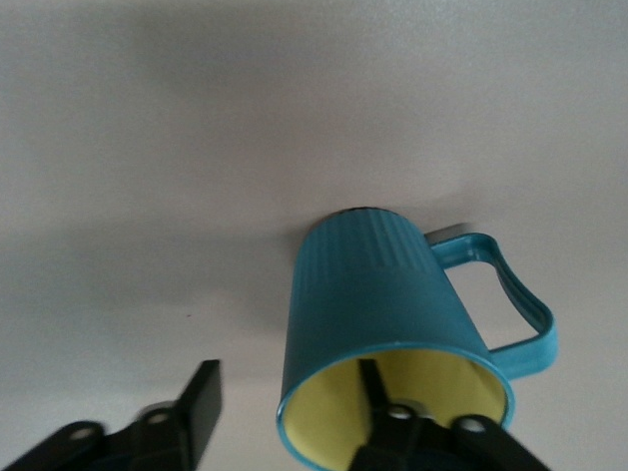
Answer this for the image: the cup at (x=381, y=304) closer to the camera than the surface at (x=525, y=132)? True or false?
True.

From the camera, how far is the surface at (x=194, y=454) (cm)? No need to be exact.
12 cm.

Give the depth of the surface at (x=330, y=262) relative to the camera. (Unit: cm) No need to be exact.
16 cm.

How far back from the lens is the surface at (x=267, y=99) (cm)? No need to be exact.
17 cm.

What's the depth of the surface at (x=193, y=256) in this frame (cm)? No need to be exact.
21 cm.

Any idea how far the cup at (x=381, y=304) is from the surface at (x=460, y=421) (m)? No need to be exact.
0.04 m.

